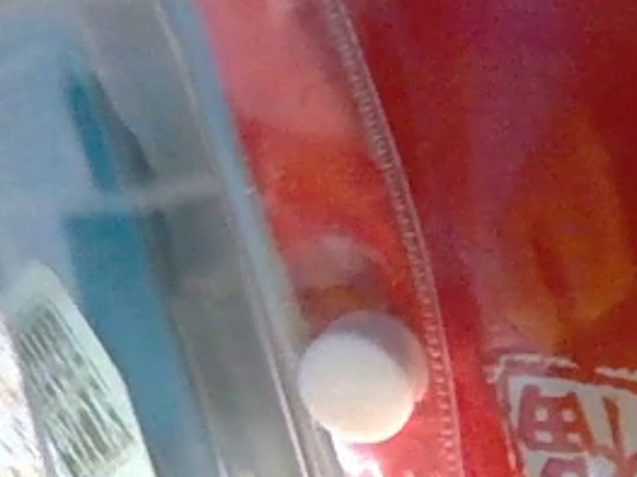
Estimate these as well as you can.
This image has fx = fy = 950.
> Distance of pixel (383, 323) from the lens (millimetres)? Number only.
93
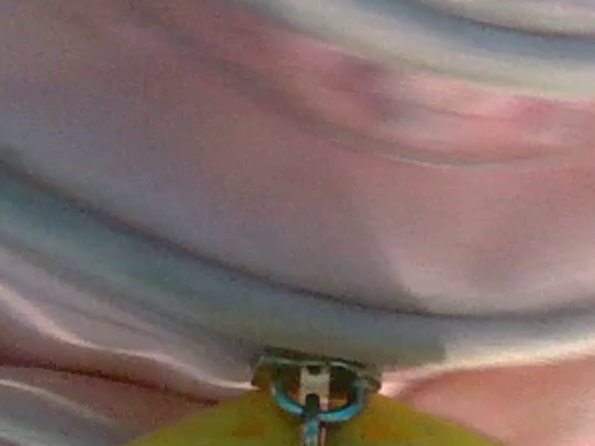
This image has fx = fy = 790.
> Distance of pixel (561, 91) from the lens (millimetres)? Number only.
89
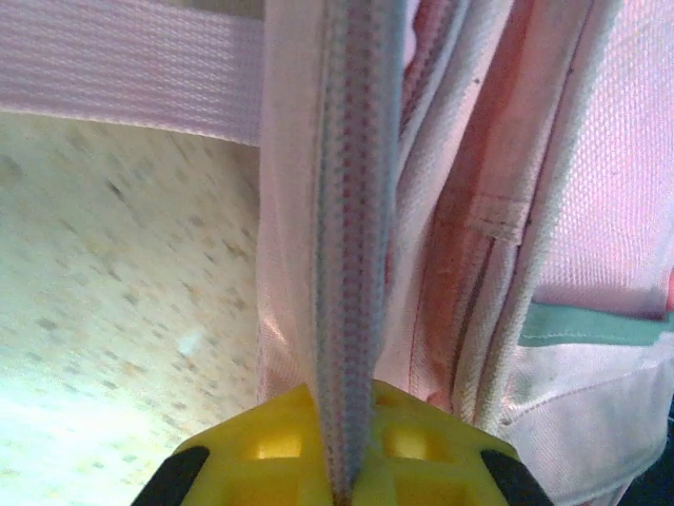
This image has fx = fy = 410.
> Distance of pixel (235, 482) from the lens (millimetres)? Number only.
57
